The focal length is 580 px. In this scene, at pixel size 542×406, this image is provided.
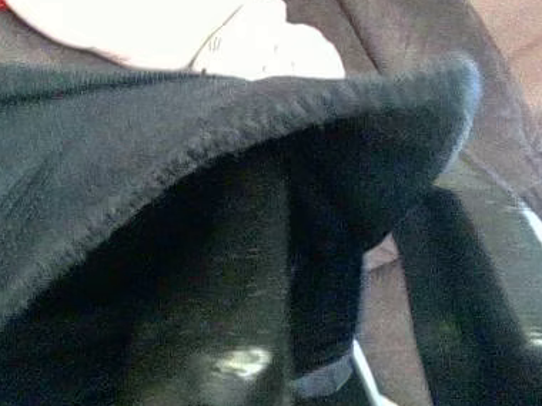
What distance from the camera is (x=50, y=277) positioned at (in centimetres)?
6.6

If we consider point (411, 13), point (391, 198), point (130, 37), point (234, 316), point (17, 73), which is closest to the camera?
point (234, 316)

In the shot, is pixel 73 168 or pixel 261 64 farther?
pixel 261 64

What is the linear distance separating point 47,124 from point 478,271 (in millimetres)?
68

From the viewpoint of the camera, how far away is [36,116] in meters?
0.096

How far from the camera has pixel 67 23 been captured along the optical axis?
2.325 feet

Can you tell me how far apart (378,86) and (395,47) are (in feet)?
3.315

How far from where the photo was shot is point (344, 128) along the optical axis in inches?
2.91

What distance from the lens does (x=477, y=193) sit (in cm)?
7.3

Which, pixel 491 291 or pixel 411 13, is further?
pixel 411 13

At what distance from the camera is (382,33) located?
1.027 meters

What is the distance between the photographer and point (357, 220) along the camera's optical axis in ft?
0.289

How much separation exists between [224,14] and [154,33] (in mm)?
126

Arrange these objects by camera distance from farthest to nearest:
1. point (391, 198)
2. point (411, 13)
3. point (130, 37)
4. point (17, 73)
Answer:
point (411, 13) > point (130, 37) > point (17, 73) > point (391, 198)

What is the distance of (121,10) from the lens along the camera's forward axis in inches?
28.62

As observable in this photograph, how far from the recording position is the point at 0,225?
0.073 m

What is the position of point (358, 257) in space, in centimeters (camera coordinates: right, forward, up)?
(1.4, 9.5, -0.9)

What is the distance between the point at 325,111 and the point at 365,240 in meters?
0.033

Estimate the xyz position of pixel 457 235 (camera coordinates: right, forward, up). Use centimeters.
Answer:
(2.2, 7.1, -0.4)

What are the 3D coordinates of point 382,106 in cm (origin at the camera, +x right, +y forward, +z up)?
(1.3, 6.6, 1.1)

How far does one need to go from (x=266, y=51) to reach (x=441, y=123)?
77.5cm

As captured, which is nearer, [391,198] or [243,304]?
[243,304]
